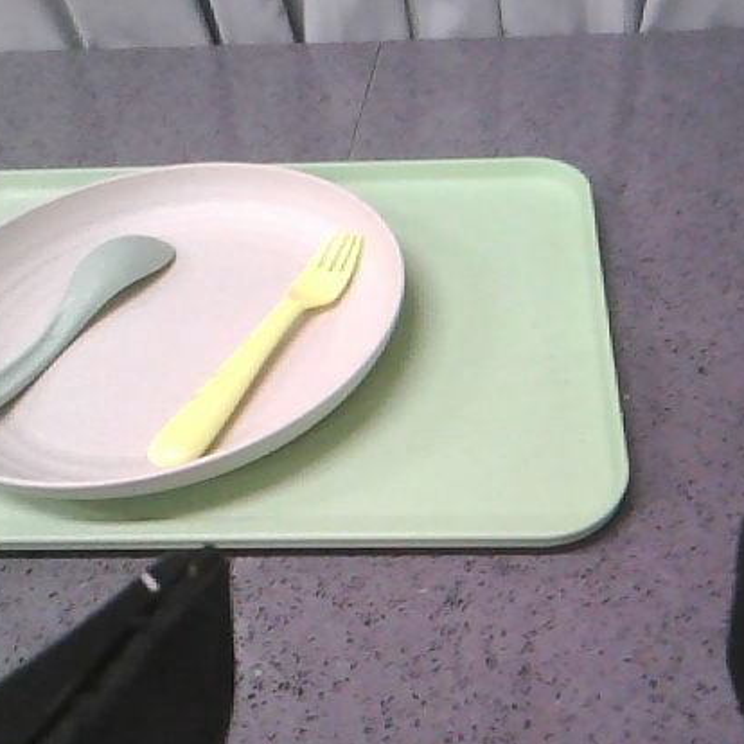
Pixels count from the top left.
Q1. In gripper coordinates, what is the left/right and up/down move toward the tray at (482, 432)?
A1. 5 mm to the right / 85 mm down

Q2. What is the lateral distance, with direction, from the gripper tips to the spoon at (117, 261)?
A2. 177 mm to the left

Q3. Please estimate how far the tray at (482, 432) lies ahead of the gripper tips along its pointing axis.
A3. 238 mm

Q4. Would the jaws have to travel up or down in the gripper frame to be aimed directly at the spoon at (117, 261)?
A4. Down

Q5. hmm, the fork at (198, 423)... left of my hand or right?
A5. Left

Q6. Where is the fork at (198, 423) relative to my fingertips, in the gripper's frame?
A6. 115 mm to the left / 85 mm down / 246 mm forward

